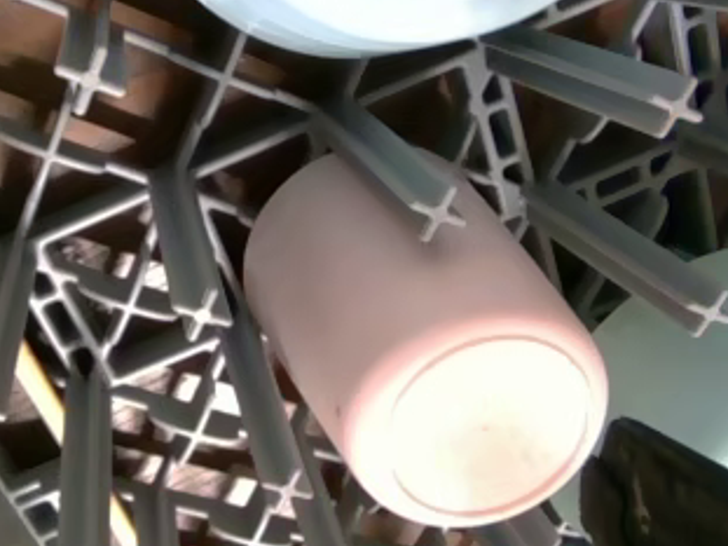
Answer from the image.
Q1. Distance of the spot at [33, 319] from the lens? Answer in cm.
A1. Somewhere near 23.0 cm.

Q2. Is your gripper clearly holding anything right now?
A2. No, not that can be seen

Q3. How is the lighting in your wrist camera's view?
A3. It is uneven, with some pale surfaces blown out to white and dark shadows between the rack's bars.

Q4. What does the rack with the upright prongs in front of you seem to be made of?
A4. Grey plastic

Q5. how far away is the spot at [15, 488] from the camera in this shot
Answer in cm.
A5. 24.9 cm from the camera.

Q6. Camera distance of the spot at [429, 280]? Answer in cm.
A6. About 16.6 cm.

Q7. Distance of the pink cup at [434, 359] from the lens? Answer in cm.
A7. Somewhere near 15.7 cm.

